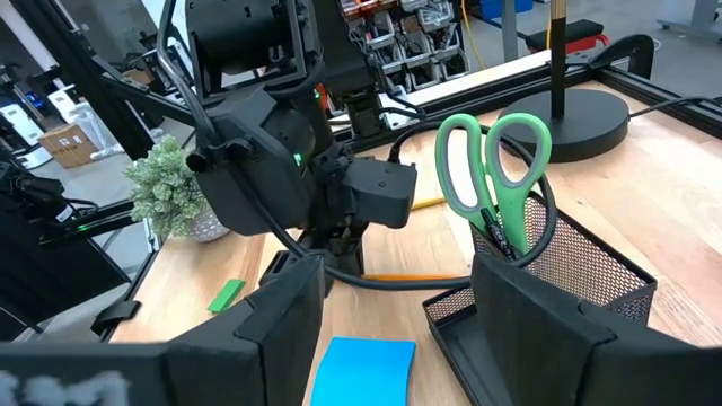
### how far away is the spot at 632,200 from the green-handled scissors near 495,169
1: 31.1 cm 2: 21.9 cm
2

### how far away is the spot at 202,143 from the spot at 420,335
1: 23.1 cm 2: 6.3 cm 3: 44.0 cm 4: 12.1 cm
1

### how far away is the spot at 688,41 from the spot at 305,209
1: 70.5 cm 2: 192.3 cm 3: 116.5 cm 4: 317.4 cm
4

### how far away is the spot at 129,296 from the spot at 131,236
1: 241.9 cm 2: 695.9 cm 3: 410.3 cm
1

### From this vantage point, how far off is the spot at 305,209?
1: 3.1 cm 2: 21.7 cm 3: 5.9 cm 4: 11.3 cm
2

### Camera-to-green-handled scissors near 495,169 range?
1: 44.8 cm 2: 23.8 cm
2

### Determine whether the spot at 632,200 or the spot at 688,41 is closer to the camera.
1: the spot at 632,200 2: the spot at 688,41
1

